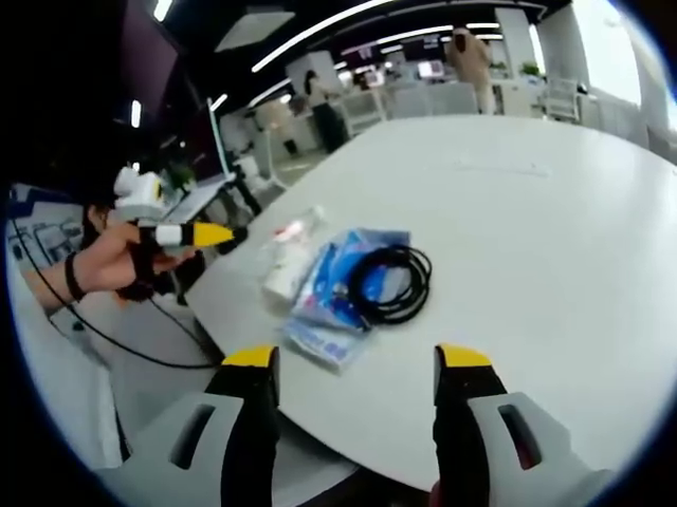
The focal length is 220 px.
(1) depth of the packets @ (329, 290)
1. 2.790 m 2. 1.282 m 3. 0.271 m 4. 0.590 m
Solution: 3
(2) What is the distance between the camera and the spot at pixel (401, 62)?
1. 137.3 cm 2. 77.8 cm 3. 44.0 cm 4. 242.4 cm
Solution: 4
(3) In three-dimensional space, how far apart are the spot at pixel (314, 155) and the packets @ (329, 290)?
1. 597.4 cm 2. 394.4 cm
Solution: 2
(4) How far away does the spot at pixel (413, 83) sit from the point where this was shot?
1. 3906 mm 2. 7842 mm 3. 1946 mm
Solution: 3
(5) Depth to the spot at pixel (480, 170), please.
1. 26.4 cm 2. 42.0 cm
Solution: 2
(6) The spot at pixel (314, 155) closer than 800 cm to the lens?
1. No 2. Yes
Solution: 2
